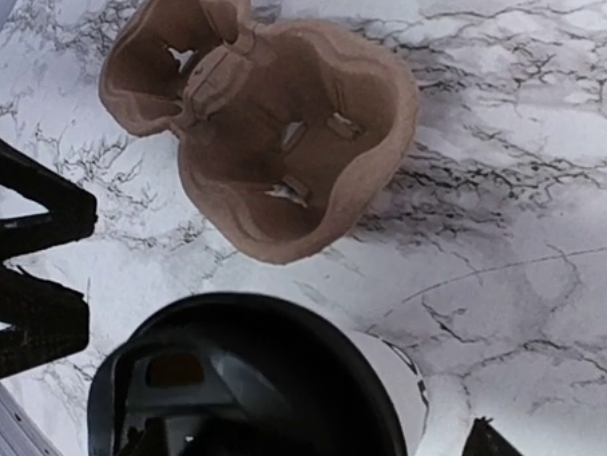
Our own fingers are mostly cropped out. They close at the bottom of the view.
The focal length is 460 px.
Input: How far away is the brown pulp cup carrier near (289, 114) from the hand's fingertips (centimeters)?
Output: 18
